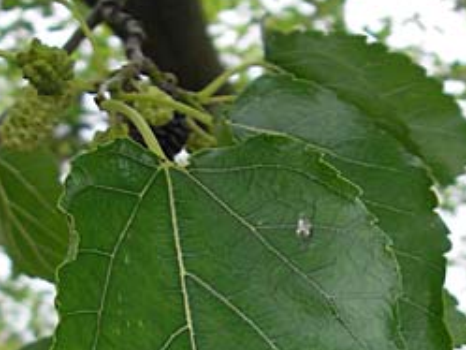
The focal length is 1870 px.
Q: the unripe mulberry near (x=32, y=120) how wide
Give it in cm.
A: 1.0 cm.
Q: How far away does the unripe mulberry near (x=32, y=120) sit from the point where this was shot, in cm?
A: 39.6 cm.
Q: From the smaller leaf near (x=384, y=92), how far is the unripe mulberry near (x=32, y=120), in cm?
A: 8.2 cm.
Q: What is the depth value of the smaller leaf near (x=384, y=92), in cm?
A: 42.3 cm.
